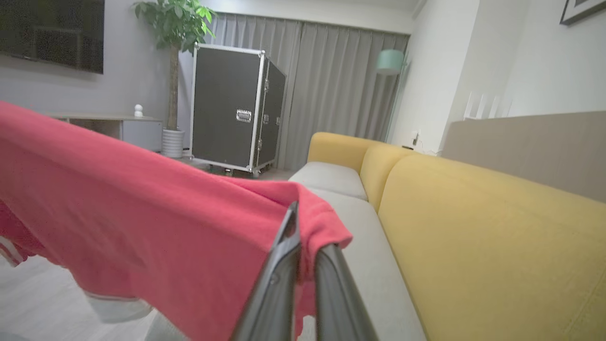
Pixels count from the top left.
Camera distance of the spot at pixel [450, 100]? 55 in
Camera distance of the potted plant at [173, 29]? 98 in
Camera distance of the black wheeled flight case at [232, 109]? 91 in
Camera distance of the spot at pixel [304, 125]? 132 in
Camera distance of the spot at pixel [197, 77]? 90 in
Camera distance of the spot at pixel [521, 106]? 45 in
